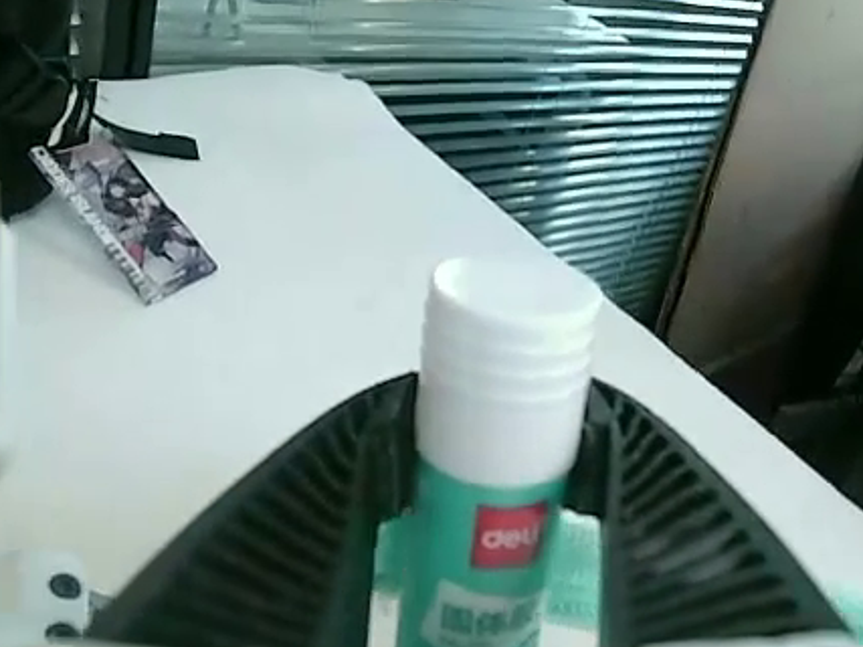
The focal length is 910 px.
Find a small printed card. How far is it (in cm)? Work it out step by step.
Location: (124, 217)
Opposite edges: (70, 148), (182, 286)
Size in pixels = sqrt((182 - 70)^2 + (286 - 148)^2) = 178 px
Actual size ≈ 9.2 cm
Depth = focal length * actual size / size in pixels = 910 * 9.2 / 178 = 47.0 cm
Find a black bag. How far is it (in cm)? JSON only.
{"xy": [29, 55], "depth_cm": 43.4}
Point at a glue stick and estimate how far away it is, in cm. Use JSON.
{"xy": [498, 439], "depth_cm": 12.1}
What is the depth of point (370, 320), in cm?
51.7
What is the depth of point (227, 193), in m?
0.571
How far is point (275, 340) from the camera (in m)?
0.478
